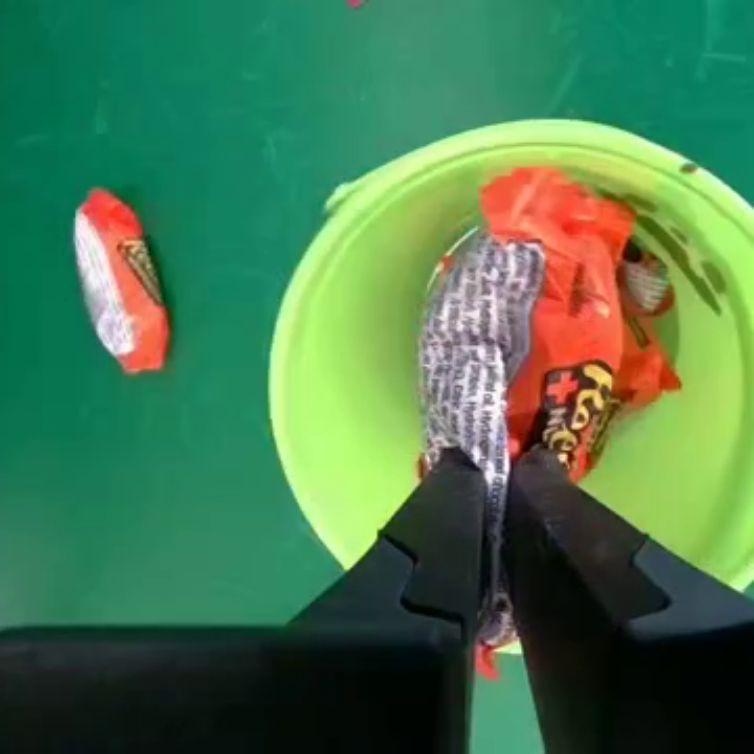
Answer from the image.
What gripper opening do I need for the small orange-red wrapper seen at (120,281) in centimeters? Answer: around 3.2 centimeters
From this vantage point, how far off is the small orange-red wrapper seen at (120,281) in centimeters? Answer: around 30.3 centimeters
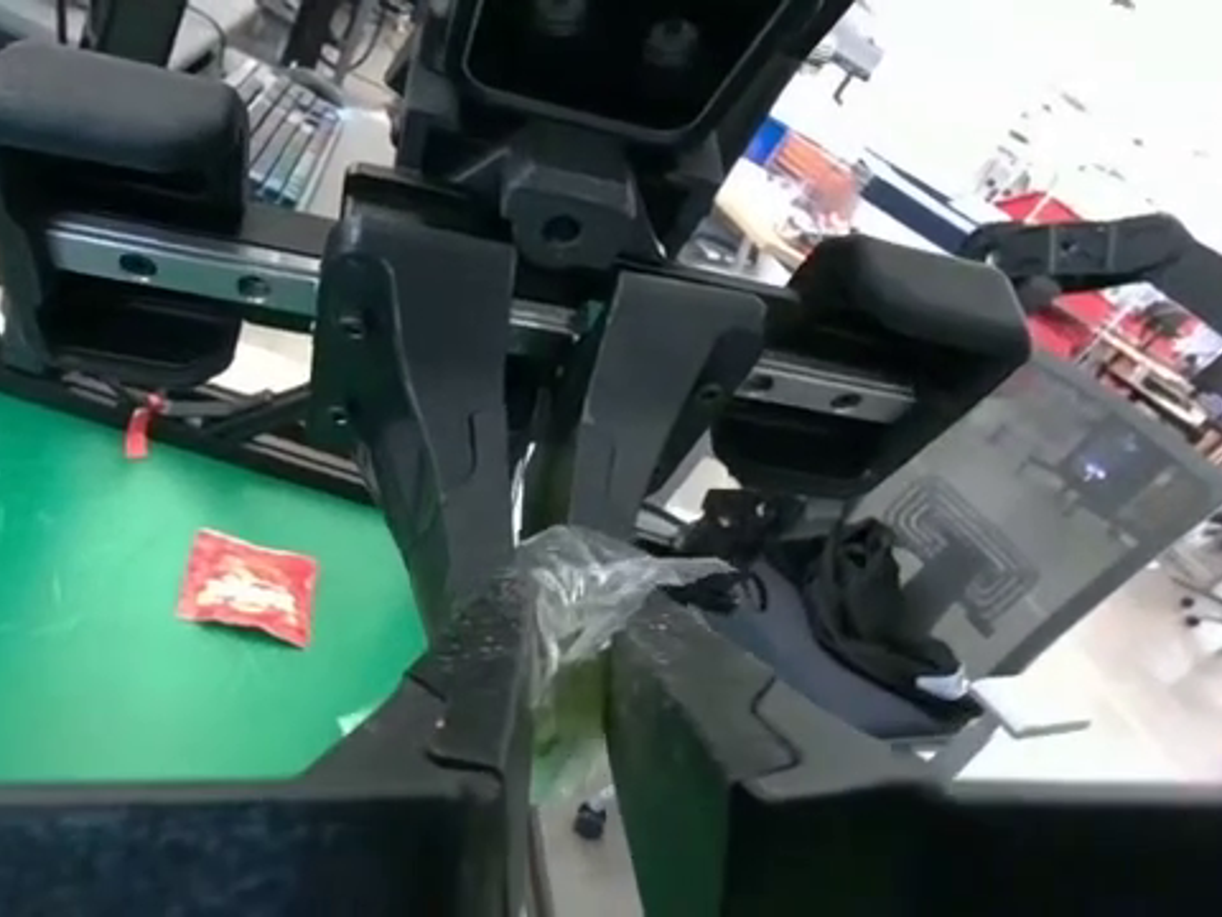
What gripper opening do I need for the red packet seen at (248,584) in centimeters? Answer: around 8.1 centimeters
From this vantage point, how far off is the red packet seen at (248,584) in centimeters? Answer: around 53.9 centimeters
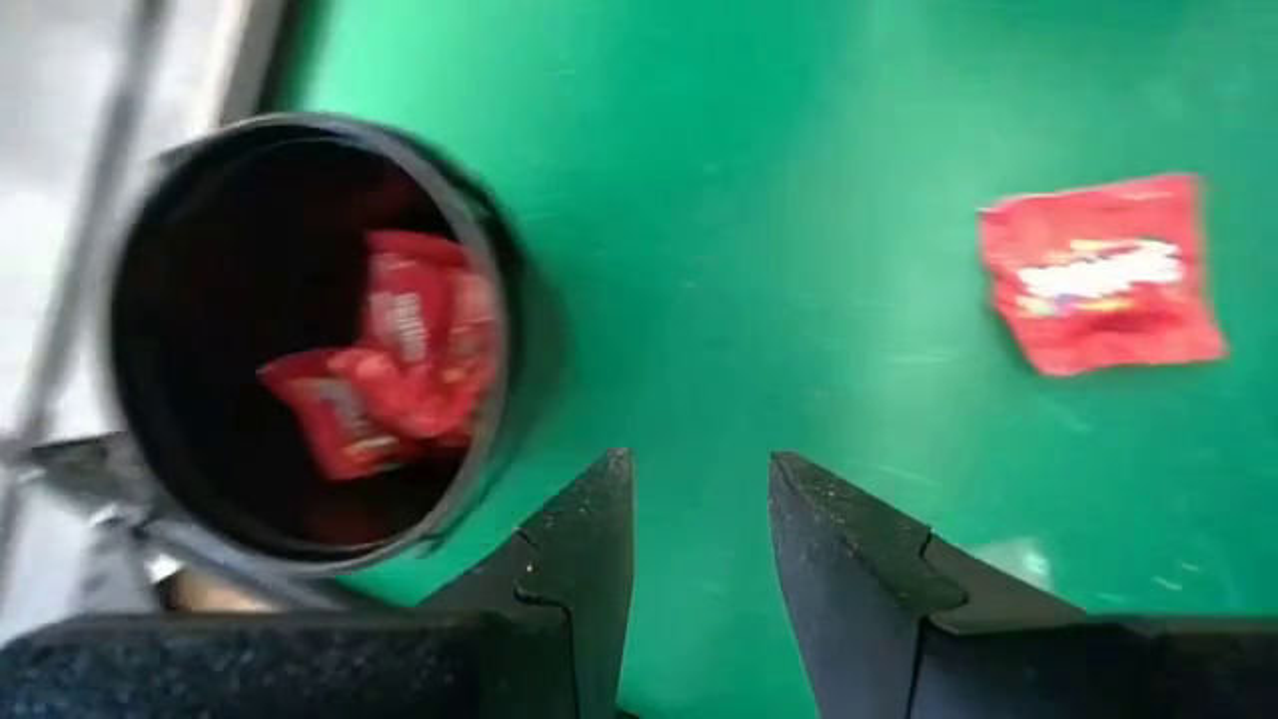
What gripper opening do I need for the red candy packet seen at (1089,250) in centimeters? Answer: around 8.1 centimeters
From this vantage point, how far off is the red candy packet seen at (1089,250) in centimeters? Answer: around 25.4 centimeters
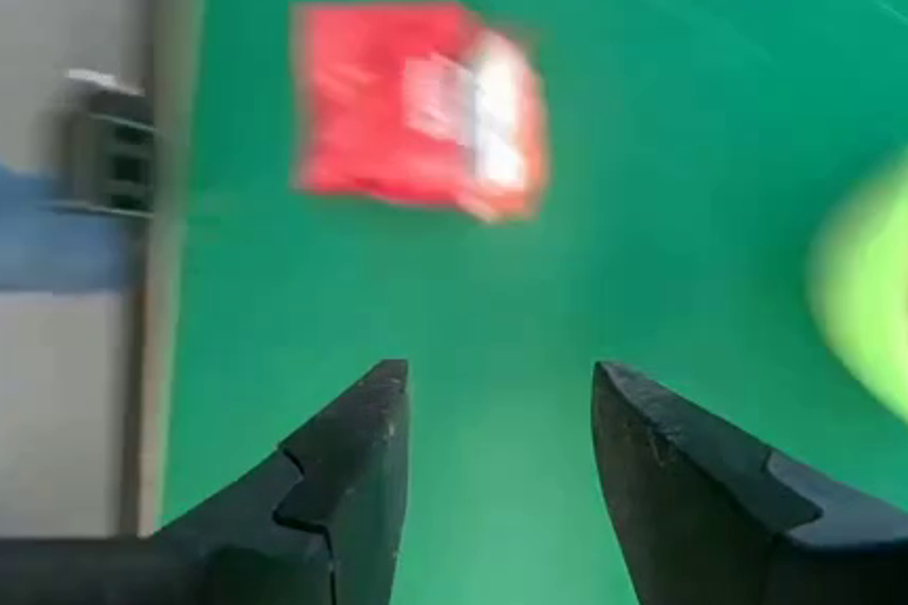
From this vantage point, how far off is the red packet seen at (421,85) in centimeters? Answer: around 30.4 centimeters
